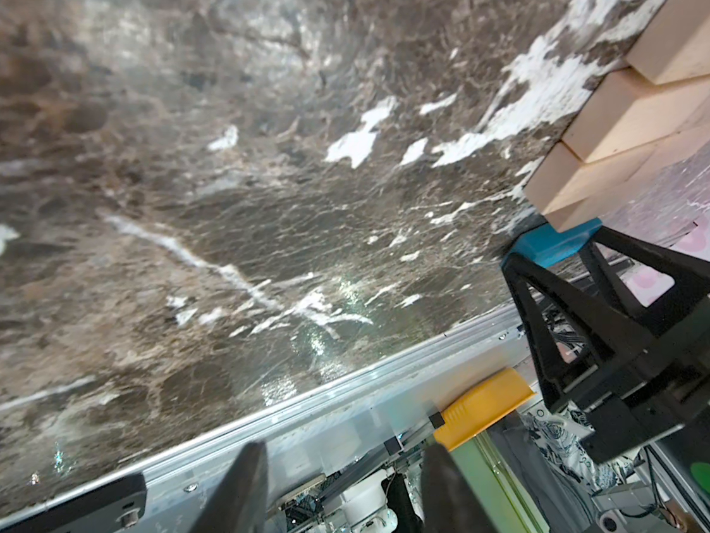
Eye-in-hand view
vertical gripper jog to the tan block located at [635, 112] in wrist frame (centimetres): up 5
